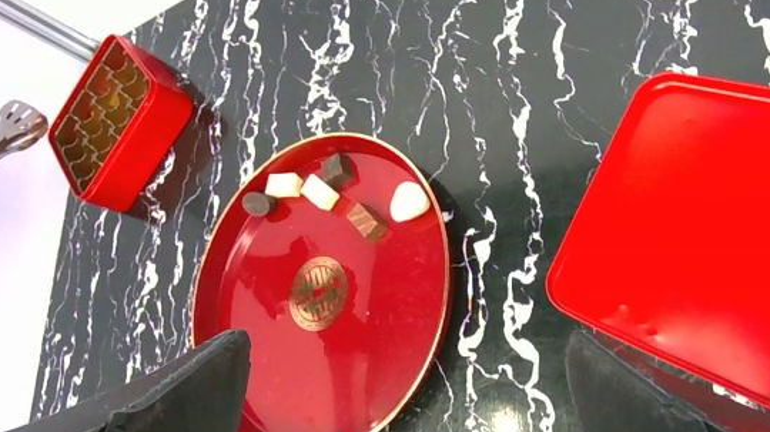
For the gold emblem to line up with the gripper, a person would need to move it in this view to the right.
Looking at the red plate seen at (341, 311), you'd find the gripper off to the right in this shot.
